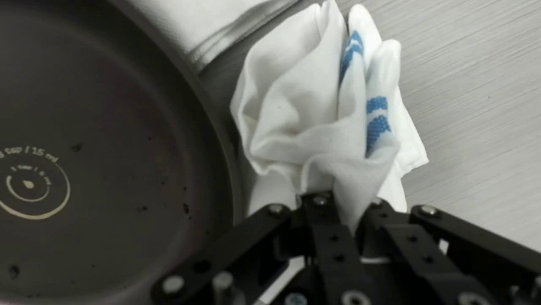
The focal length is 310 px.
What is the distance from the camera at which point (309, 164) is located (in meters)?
0.140

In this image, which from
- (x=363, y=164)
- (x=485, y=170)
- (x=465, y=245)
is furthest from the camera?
(x=485, y=170)

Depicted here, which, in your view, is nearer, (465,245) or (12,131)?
(465,245)

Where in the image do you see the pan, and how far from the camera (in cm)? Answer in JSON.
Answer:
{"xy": [114, 148], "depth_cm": 23.1}

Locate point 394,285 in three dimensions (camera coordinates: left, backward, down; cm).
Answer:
(-3.5, -8.7, 3.7)

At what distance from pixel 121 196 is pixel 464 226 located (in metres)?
0.230

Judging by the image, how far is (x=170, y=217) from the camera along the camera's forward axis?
25.5 cm

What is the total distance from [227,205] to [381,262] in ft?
0.437

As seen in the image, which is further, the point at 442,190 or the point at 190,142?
the point at 442,190

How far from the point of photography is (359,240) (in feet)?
0.433

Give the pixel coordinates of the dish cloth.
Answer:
(291, 110)

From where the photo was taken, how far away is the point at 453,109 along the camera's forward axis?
9.79 inches

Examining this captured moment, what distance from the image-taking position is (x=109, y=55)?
0.205m

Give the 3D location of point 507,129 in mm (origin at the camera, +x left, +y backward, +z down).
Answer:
(-200, -261, -20)

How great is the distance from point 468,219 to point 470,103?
0.372ft

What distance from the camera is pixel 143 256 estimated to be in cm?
26.5

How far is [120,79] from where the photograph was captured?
0.212 meters

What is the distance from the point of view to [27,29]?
196 millimetres

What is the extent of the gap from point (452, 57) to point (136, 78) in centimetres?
23.0
